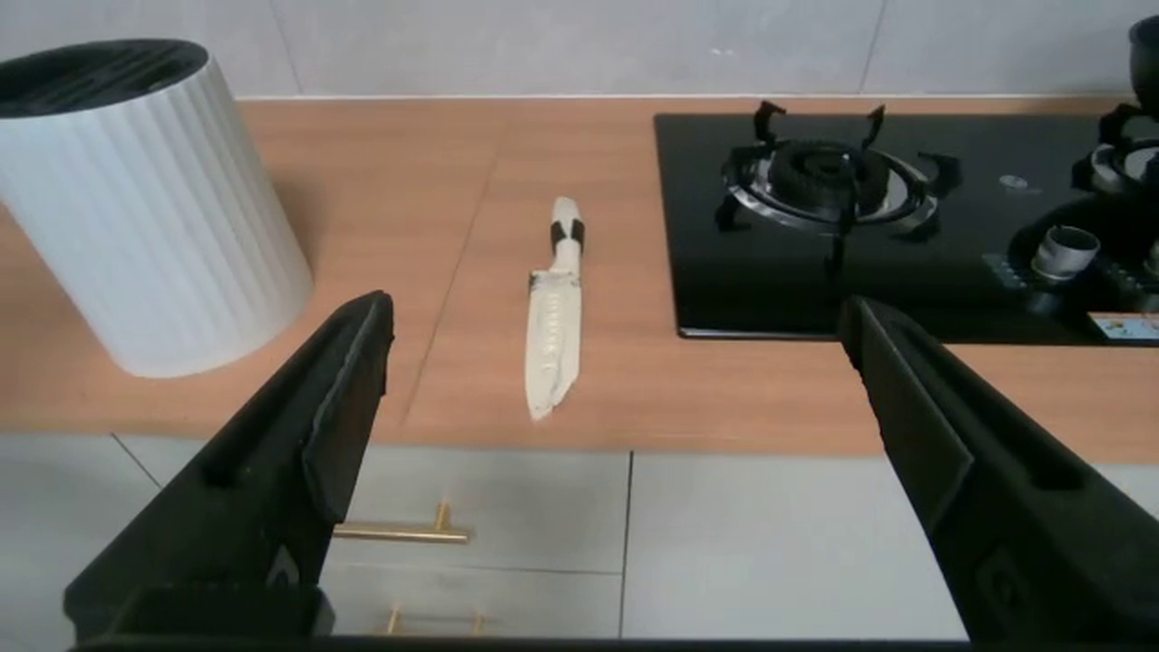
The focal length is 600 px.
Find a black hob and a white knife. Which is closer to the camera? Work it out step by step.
Black hob: at (899, 209), depth ≈ 56.1 cm
White knife: at (556, 306), depth ≈ 46.7 cm
Compare the depths: 46.7 < 56.1
Answer: white knife
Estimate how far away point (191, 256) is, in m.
0.385
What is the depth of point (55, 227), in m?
0.331
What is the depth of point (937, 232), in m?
0.544
